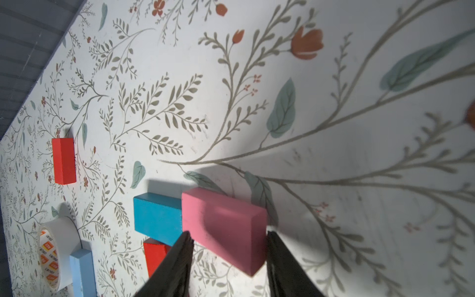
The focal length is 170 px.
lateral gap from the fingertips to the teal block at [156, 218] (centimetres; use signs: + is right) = -6
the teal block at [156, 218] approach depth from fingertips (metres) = 0.03
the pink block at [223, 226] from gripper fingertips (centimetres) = 1
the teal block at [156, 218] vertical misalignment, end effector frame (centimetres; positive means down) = 2
